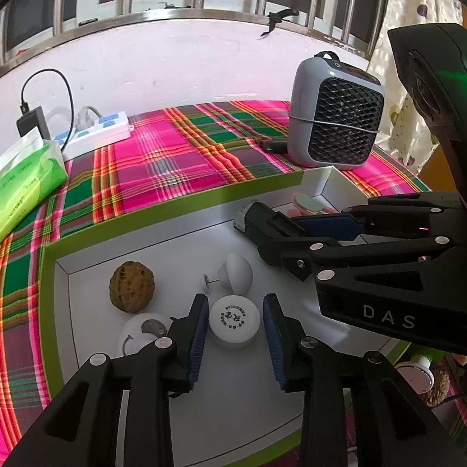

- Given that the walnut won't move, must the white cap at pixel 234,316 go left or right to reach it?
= left
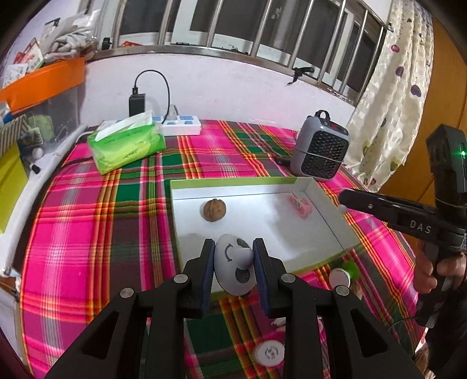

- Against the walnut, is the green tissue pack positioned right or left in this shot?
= left
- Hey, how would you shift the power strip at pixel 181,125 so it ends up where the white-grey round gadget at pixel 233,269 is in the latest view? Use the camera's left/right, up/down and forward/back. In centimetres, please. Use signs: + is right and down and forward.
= (12.0, 21.1, -27.0)
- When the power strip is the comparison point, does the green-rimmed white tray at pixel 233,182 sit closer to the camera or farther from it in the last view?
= closer
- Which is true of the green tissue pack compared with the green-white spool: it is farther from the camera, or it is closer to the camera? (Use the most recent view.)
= farther
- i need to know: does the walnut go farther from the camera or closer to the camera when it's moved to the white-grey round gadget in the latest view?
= closer
